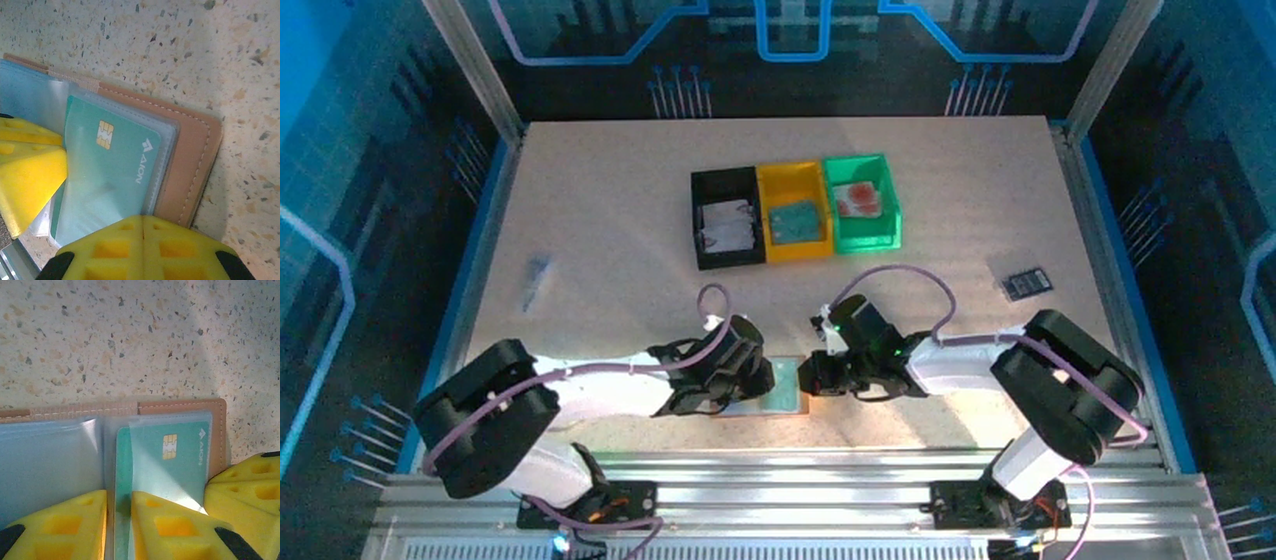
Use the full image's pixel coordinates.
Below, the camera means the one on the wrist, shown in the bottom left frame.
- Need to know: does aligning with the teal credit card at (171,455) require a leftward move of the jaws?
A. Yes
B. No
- B
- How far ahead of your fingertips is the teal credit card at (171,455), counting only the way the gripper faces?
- 1.7 centimeters.
